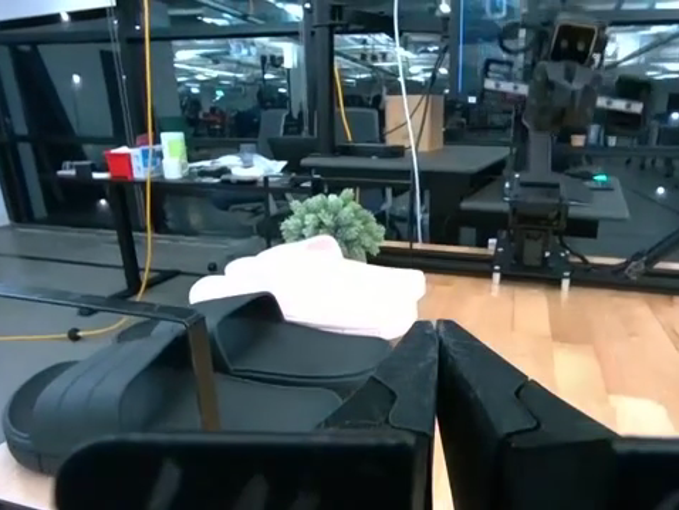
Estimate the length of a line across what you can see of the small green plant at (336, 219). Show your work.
True size ≈ 14.9 cm
Endpoints: (290, 207), (384, 233)
Apparent size = sqrt((384 - 290)^2 + (233 - 207)^2) = 98 px
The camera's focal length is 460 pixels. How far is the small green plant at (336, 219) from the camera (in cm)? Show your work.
Distance = focal length * true size / apparent size = 460 * 14.9 / 98 = 69.9 cm
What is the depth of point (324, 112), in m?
1.207
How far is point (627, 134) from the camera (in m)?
0.510
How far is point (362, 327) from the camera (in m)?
0.456
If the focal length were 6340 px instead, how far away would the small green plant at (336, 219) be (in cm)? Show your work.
Distance = focal length * true size / apparent size = 6340 * 14.9 / 98 = 963.9 cm
